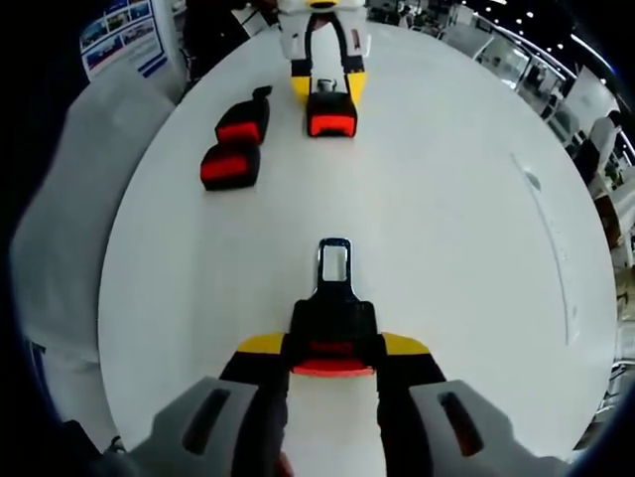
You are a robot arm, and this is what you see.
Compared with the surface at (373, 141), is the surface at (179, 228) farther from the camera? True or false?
False.
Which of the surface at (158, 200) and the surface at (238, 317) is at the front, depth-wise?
surface at (238, 317)
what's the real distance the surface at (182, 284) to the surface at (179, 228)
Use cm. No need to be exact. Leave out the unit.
5
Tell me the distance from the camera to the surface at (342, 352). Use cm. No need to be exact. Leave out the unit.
10
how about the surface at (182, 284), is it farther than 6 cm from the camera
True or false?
True.
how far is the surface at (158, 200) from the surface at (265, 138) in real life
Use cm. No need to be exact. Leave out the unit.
14
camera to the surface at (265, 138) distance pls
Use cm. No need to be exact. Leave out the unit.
20
